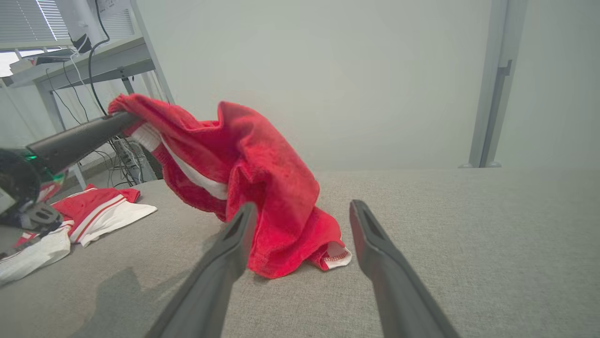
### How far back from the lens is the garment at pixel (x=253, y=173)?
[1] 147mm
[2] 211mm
2

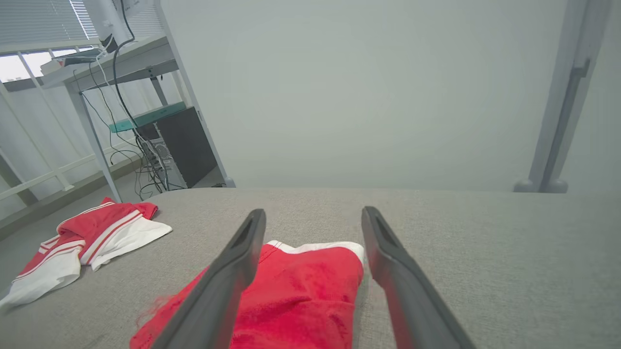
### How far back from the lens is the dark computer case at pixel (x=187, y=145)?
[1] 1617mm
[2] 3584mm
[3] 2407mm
1

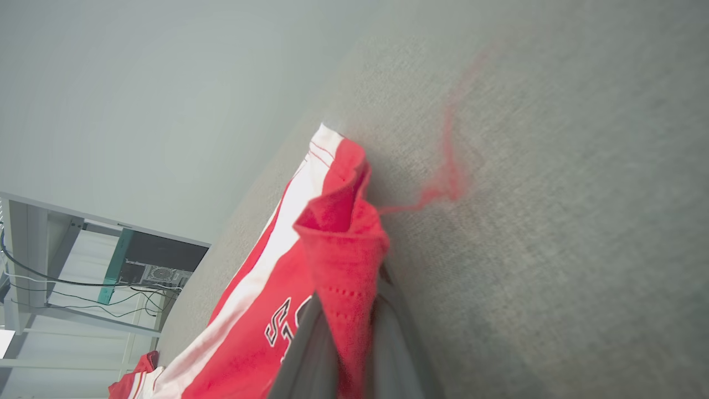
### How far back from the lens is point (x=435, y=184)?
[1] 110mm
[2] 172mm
1

